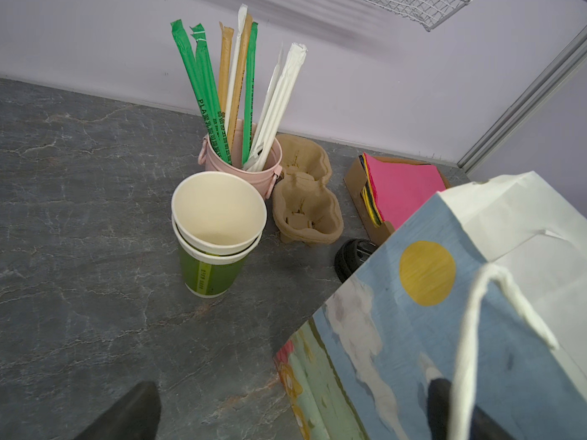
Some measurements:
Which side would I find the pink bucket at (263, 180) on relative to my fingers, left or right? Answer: Left.
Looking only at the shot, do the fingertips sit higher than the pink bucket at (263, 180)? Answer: No.
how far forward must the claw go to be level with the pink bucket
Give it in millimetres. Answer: 279 millimetres.
